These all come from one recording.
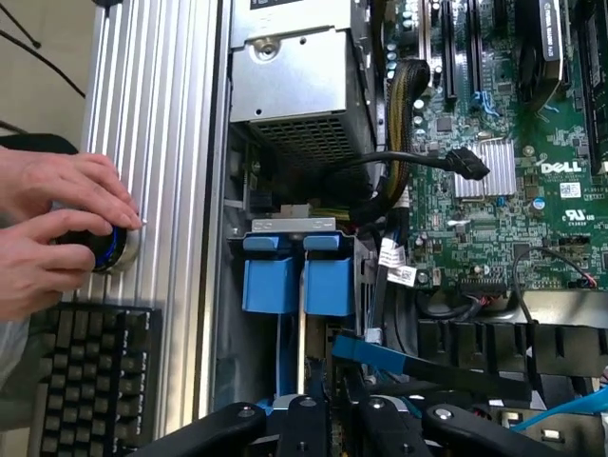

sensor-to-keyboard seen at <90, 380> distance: 352 millimeters.
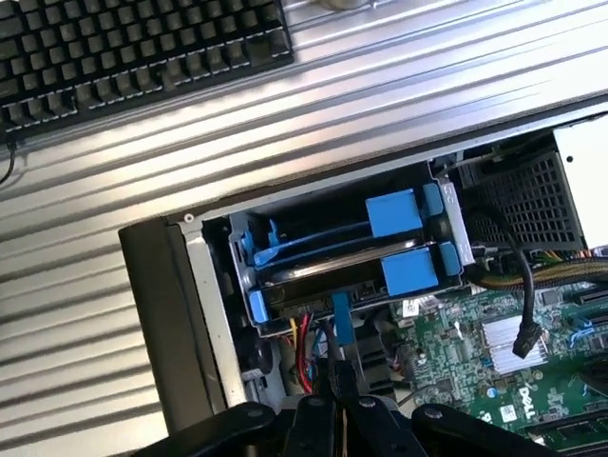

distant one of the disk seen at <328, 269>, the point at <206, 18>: The point at <206, 18>.
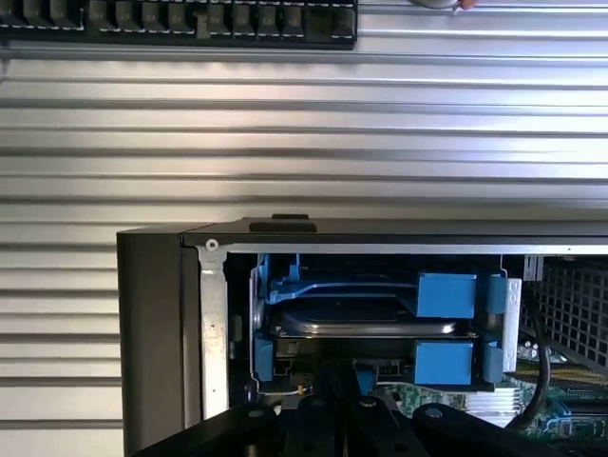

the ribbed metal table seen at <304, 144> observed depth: 321 millimeters.
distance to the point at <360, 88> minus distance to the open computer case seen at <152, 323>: 164 millimeters.
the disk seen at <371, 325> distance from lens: 179 millimeters.
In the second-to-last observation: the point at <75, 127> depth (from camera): 375 millimeters.
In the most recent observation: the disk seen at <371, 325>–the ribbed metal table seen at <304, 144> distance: 189 millimeters.
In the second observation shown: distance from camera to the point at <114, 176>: 374 millimeters.
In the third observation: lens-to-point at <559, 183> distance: 328 millimeters.
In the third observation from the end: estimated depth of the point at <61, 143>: 1050 millimeters.
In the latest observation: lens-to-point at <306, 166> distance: 323 millimeters.
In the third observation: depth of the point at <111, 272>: 327 millimeters.
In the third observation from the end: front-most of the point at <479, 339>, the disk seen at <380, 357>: The disk seen at <380, 357>.
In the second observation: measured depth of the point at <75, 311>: 374 millimeters.
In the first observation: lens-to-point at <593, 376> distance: 198 millimeters.
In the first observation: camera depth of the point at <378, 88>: 334 millimeters.
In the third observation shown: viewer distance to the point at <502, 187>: 327 millimeters.
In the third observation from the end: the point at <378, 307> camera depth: 236 millimeters.
